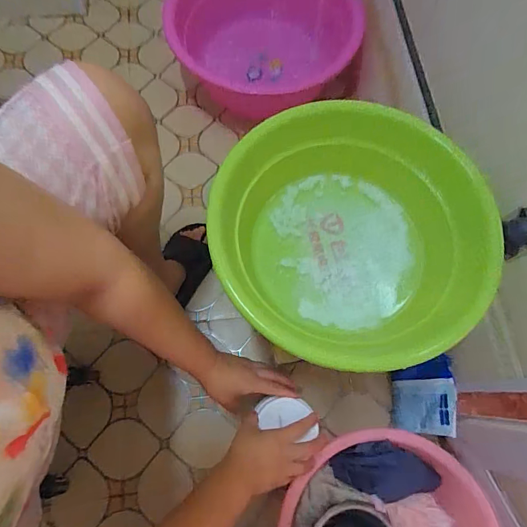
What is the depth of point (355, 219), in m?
0.440
